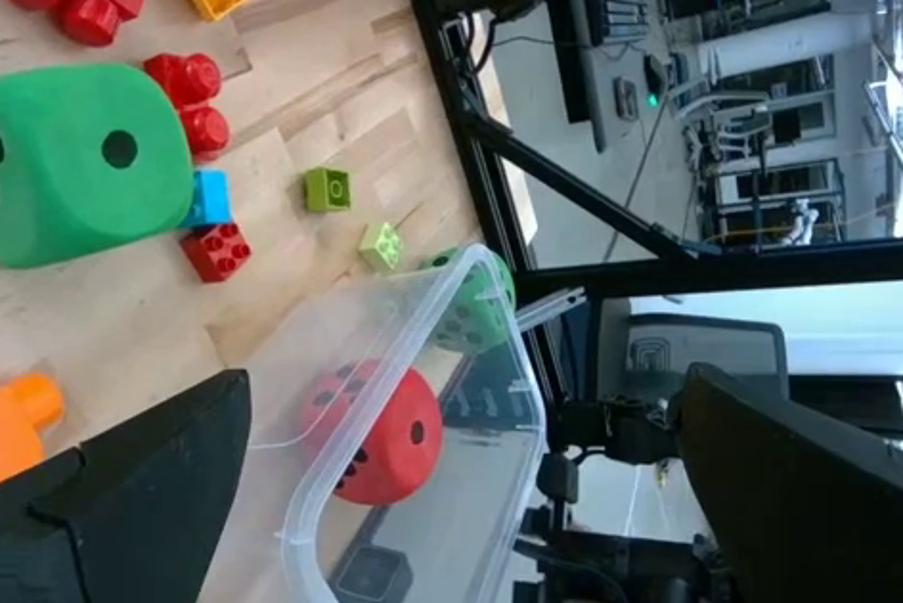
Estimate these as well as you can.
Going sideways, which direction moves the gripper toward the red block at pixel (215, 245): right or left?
Left
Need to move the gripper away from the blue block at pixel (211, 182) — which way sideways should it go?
Right
